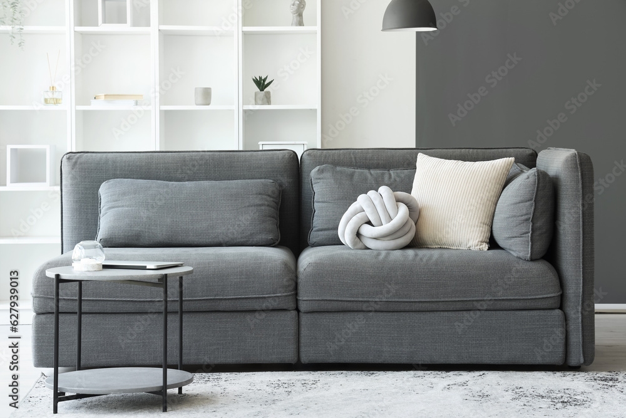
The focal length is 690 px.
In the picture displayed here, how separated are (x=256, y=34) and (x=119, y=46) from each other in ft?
2.84

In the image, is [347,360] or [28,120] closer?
[347,360]

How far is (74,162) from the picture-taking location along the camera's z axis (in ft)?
10.7

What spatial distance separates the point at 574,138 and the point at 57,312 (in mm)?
3196

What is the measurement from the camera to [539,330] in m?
2.63

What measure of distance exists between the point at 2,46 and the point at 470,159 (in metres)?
2.92

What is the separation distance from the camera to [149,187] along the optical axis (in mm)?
3141

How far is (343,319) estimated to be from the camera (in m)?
2.64

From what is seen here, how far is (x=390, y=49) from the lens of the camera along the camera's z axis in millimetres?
4355

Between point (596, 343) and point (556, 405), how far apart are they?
3.68 ft

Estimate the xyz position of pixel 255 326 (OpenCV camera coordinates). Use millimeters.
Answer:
(-222, 449, 2645)

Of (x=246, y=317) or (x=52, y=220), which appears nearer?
(x=246, y=317)

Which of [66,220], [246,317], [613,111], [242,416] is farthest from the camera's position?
[613,111]

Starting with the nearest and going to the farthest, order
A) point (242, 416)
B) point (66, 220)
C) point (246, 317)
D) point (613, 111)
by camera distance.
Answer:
point (242, 416) → point (246, 317) → point (66, 220) → point (613, 111)

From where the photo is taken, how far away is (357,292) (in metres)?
2.61

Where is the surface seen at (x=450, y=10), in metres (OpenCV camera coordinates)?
(0.84, -1.22, 4.23)

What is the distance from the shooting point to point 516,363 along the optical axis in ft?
8.69

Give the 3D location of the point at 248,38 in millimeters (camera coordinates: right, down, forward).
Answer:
(-410, -1077, 4363)

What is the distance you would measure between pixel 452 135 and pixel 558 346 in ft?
6.22

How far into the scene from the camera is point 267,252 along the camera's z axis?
2.77 m

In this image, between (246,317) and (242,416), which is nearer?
(242,416)

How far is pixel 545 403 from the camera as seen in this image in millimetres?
2275

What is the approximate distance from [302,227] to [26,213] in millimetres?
1967
